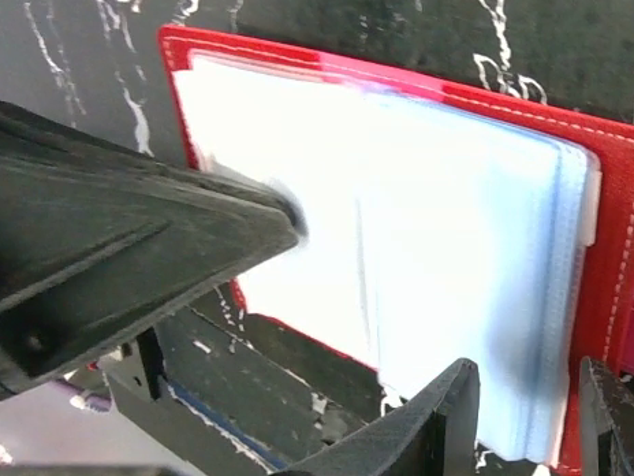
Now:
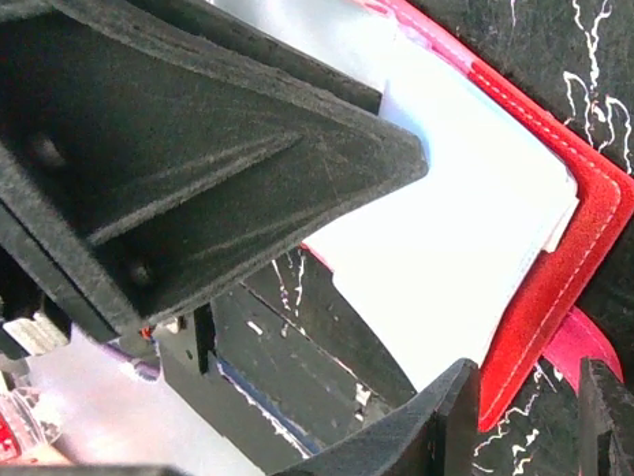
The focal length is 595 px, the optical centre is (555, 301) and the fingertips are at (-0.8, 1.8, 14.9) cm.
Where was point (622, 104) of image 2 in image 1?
[536, 83]
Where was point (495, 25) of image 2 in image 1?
[400, 11]
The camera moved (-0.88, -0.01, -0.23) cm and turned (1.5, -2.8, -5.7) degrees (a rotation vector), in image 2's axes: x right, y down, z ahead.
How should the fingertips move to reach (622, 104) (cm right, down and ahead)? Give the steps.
In image 1: (536, 83)
Lens distortion: small
Corrected for the turn = (536, 83) rotated by (-1.5, 2.8, 5.7) degrees = (586, 101)
Shift in x = 586 − 622 = -36 px
Pixels from centre = 586 − 555 = 31 px
Depth = (focal length × move right − pixels from centre × move ahead) / shift = (595 × (-0.88) − 31 × (-0.23)) / (-36) = (-523.6 − (-7.13)) / (-36) = -516.47 / (-36) = 14.3 cm
Right of the camera = (x − centre x) × depth / focal length = (622 − 555) × 14.3 / 595 = 1.6 cm
Down from the camera = (y − centre y) × depth / focal length = (104 − 301) × 14.3 / 595 = -4.7 cm
Offset = (right, down, depth) − fingertips = (1.6, -4.7, 14.3) − (-0.8, 1.8, 14.9) = (2.4, -6.5, -0.6) cm
Between the fingers? no
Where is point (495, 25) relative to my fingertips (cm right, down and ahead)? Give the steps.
In image 1: (400, 11)
Lens distortion: small
Corrected for the turn = (400, 11) rotated by (-1.5, 2.8, 5.7) degrees = (460, 21)
Shift in x = 460 − 495 = -35 px
Pixels from centre = 460 − 555 = -95 px
Depth = (focal length × move right − pixels from centre × move ahead) / shift = (595 × (-0.88) − (-95) × (-0.23)) / (-35) = (-523.6 − 21.85) / (-35) = -545.45 / (-35) = 15.6 cm
Right of the camera = (x − centre x) × depth / focal length = (495 − 555) × 15.6 / 595 = -1.6 cm
Down from the camera = (y − centre y) × depth / focal length = (25 − 301) × 15.6 / 595 = -7.2 cm
Offset = (right, down, depth) − fingertips = (-1.6, -7.2, 15.6) − (-0.8, 1.8, 14.9) = (-0.8, -9.0, 0.7) cm
Between the fingers? no
